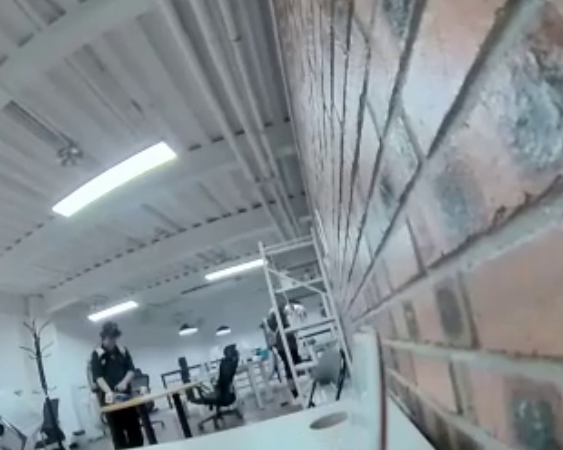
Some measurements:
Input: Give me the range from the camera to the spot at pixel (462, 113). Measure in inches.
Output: 4.5 inches, roughly.
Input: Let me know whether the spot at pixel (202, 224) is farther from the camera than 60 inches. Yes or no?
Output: Yes.
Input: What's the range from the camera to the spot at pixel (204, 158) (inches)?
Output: The depth is 106.8 inches.
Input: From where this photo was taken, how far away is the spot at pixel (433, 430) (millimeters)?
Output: 211 millimeters, roughly.
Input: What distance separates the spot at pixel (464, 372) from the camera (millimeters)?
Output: Around 138 millimeters.
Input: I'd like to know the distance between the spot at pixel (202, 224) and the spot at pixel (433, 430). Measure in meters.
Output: Around 3.888 meters, point to point.
